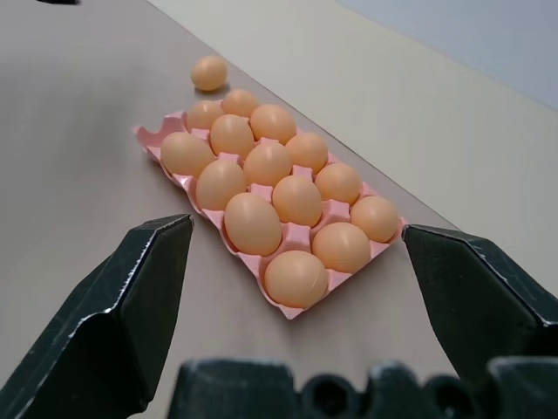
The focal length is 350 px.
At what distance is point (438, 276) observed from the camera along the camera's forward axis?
0.084 m

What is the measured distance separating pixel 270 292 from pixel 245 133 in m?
0.159

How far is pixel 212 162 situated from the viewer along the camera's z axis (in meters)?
0.285

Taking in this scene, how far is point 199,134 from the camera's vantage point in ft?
1.065

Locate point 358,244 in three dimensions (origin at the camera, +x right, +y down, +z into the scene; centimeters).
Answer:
(6.0, 2.5, 24.5)

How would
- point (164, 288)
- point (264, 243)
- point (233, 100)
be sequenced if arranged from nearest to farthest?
point (164, 288), point (264, 243), point (233, 100)

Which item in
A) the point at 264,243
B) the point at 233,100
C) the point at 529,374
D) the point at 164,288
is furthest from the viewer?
the point at 233,100

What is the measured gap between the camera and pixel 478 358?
6.9 cm

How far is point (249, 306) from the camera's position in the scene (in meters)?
0.249

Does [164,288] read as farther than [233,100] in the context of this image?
No

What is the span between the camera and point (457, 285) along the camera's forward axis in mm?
76

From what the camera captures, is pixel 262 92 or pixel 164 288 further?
pixel 262 92

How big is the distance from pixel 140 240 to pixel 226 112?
306 mm

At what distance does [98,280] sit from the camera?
0.200 ft

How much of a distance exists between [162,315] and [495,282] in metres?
0.067

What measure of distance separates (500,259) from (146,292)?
0.070 m

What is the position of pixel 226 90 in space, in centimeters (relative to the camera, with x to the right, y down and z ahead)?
(-6.3, -15.5, 44.8)

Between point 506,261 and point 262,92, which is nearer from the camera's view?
point 506,261

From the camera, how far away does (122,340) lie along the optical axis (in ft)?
0.192

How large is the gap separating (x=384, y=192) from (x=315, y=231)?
12.7 cm

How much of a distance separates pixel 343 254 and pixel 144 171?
207mm

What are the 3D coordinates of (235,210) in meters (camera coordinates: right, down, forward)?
(-0.028, 0.001, 0.252)

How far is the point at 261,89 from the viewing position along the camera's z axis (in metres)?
0.465
